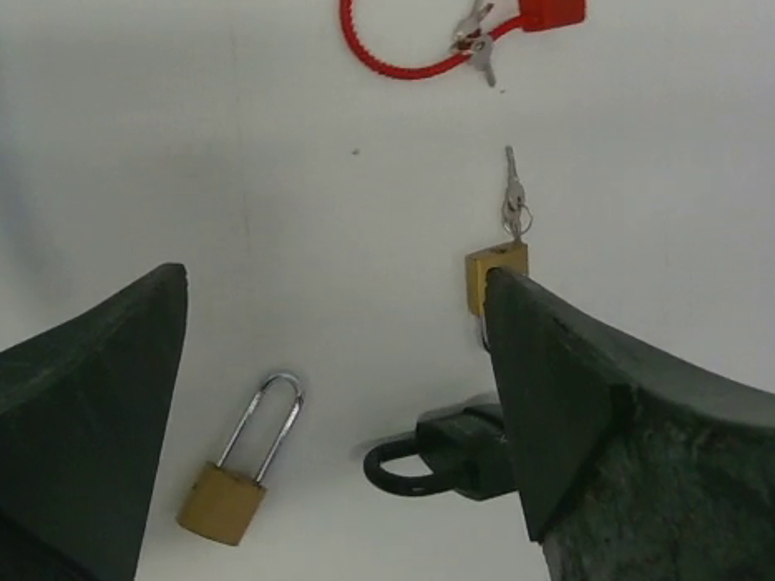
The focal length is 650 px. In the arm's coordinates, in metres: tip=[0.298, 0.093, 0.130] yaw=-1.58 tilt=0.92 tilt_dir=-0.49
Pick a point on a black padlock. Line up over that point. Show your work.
Black padlock: at (458, 442)
Spot straight below the gripper: (176, 224)
Gap right in the image ≈ 0.122 m
Gap up in the image ≈ -0.108 m
Image right, in the arm's axes = (cos(yaw), sin(yaw)) = (cos(-1.58), sin(-1.58)) = (-0.009, -1.000)
Image up, in the arm's axes = (-sin(yaw), cos(yaw)) = (1.000, -0.009)
Move = gap right × image right + gap up × image up = 0.122 × (-0.009, -1.000) + (-0.108) × (1.000, -0.009) = (-0.109, -0.121) m
New position = tip + move = (0.298, 0.093) + (-0.109, -0.121) = (0.189, -0.028) m
Length of the move = √((-0.109)² + (-0.121)²) = 0.163 m
Already lined up (within 0.02 m)? 0.163 ≥ 0.02, so no
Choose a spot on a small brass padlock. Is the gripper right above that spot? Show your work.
Small brass padlock: at (223, 502)
Spot straight below the gripper: (176, 224)
Gap right in the image ≈ 0.013 m
Gap up in the image ≈ -0.114 m
Image right, in the arm's axes = (cos(yaw), sin(yaw)) = (cos(-1.58), sin(-1.58)) = (-0.009, -1.000)
Image up, in the arm's axes = (-sin(yaw), cos(yaw)) = (1.000, -0.009)
Move = gap right × image right + gap up × image up = 0.013 × (-0.009, -1.000) + (-0.114) × (1.000, -0.009) = (-0.114, -0.012) m
New position = tip + move = (0.298, 0.093) + (-0.114, -0.012) = (0.184, 0.081) m
Length of the move = √((-0.114)² + (-0.012)²) = 0.115 m
Lined up (within 0.02 m)? 0.115 ≥ 0.02, so no
